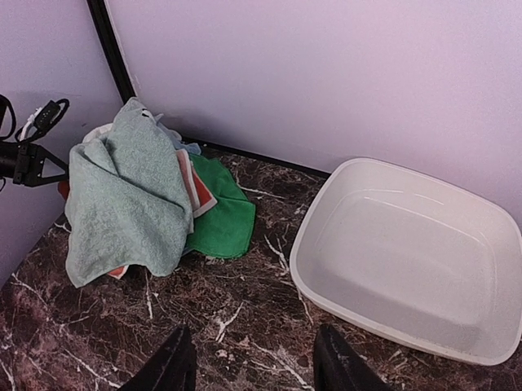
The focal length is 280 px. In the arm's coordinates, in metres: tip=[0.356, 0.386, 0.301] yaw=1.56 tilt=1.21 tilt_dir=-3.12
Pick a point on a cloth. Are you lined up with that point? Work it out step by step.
Cloth: at (129, 209)
Where the gripper would land if lowered vertically: (275, 388)
Offset right in the picture ≈ -0.176 m
Offset up in the picture ≈ 0.194 m
Picture right, in the arm's axes = (cos(yaw), sin(yaw)) = (cos(1.56), sin(1.56)) = (0.011, 1.000)
Picture up, in the arm's axes = (-sin(yaw), cos(yaw)) = (-1.000, 0.011)
Move = offset right × picture right + offset up × picture up = -0.176 × (0.011, 1.000) + 0.194 × (-1.000, 0.011) = (-0.196, -0.174) m
New position = tip + move = (0.356, 0.386) + (-0.196, -0.174) = (0.160, 0.212) m
Length of the move = √((-0.196)² + (-0.174)²) = 0.262 m
Lined up (within 0.02 m)? 0.262 ≥ 0.02, so no
